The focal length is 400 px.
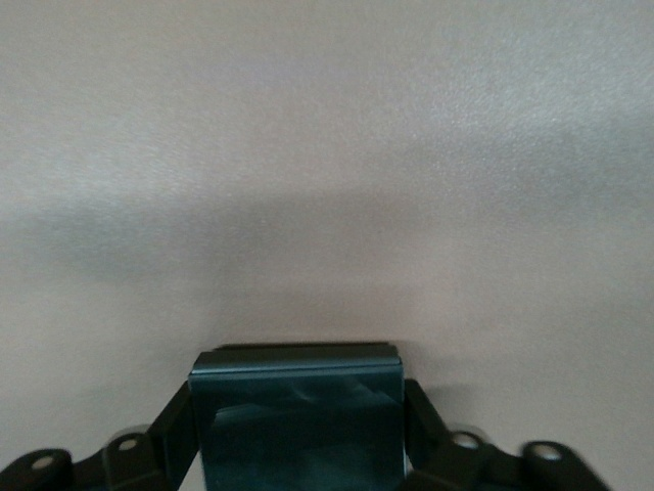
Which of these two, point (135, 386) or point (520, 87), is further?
point (135, 386)

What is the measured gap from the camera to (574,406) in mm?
138

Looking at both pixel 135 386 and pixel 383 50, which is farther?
pixel 135 386

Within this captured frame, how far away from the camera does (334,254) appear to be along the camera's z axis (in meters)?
0.14

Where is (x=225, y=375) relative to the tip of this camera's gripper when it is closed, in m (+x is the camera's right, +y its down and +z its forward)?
(-0.024, -0.017, -0.033)

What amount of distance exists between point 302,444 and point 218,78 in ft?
0.41

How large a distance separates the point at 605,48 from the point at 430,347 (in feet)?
0.36

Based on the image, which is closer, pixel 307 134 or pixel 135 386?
pixel 307 134

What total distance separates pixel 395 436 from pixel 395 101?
0.11m

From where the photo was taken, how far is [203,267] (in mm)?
142

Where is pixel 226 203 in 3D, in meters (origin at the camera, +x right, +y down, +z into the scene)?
(-0.036, -0.015, 0.137)

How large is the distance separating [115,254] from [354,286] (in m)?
0.09

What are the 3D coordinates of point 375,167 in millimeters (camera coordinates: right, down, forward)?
(15, -26, 131)

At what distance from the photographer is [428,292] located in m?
0.14

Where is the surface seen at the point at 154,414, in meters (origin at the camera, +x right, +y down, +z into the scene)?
(-0.069, 0.066, 0.154)

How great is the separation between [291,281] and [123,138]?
0.254 ft

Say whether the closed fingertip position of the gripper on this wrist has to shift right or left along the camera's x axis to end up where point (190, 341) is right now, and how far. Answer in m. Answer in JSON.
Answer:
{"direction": "left", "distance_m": 0.041}

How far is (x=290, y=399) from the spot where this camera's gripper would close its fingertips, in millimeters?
35

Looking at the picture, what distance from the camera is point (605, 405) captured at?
0.450ft

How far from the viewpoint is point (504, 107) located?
0.408ft

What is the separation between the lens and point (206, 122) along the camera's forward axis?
0.13 m

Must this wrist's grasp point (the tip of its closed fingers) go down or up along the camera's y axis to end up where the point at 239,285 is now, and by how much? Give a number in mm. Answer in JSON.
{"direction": "up", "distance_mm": 46}

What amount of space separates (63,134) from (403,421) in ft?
0.51

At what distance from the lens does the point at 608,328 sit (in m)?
0.13

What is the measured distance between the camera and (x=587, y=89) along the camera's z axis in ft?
0.40
